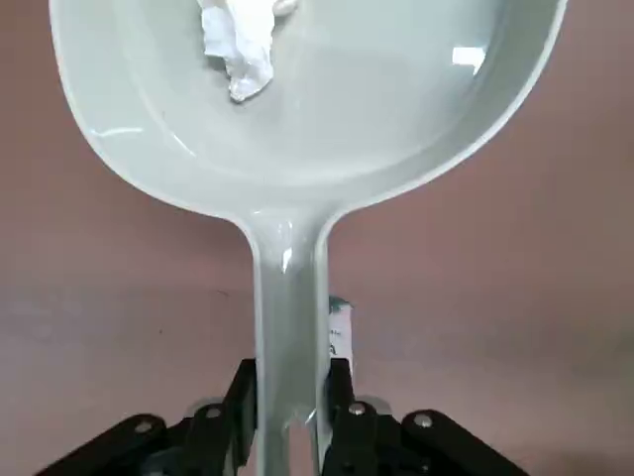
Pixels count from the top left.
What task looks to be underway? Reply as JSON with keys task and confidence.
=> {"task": "holding or carrying a scoop with a crumpled white piece in it, possibly to clear away trash", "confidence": "medium"}
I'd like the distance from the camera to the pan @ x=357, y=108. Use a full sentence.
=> The z-distance from the camera to the pan @ x=357, y=108 is 20.1 cm.
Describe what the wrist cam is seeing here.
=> Black gripper fingers at the bottom hold the handle of a pale, glossy dustpan-like scoop with a crumpled white piece in it. Behind it is a plain pinkish-brown surface, and a small white item with dark print is partly hidden behind the handle.
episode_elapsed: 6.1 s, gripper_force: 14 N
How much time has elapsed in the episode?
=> The elapsed episode time is 6.1 s.
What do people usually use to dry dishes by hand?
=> A dish towel
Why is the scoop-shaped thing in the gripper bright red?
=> It isn't red, it's a pale white or light grey.
